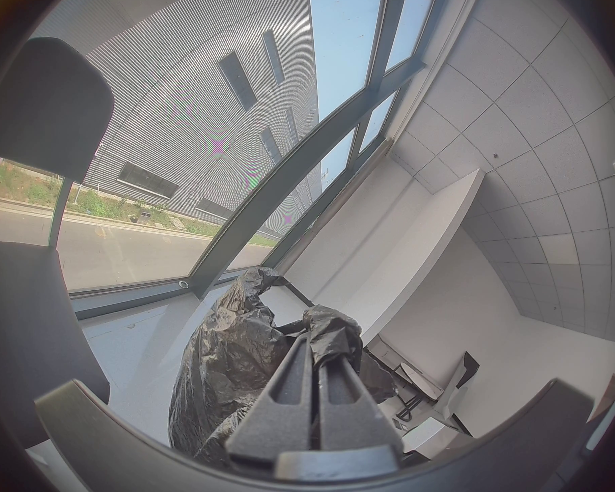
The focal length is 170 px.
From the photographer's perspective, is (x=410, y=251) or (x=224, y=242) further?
(x=410, y=251)

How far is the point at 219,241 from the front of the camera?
1106 millimetres

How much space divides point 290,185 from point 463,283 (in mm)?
3383

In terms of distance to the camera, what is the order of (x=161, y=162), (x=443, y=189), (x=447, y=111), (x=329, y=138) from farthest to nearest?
(x=443, y=189) → (x=447, y=111) → (x=329, y=138) → (x=161, y=162)

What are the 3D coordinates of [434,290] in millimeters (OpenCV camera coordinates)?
(2135, 761, 2488)

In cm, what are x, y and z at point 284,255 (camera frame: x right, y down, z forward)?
(-34.5, 14.4, 264.9)

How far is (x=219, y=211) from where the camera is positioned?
38.25 inches

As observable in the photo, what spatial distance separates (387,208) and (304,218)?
4.806ft

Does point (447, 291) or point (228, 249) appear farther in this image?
point (447, 291)

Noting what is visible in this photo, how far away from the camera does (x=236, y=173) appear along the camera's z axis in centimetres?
85.7

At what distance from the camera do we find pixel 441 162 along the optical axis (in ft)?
6.865

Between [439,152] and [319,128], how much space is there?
2.120 metres

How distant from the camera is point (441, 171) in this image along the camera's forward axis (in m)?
2.217

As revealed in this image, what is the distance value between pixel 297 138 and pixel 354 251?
2.148 m

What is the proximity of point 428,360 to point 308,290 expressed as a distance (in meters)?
2.547

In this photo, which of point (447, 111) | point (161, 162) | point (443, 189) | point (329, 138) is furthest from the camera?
point (443, 189)

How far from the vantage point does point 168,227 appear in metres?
0.697

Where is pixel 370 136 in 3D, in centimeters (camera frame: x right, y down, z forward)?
(96.7, -168.3, 232.2)

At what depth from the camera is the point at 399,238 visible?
2803 millimetres

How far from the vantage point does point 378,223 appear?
9.332ft

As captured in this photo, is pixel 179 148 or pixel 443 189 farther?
pixel 443 189

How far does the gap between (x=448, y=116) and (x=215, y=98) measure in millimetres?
2486

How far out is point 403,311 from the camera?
2.504m
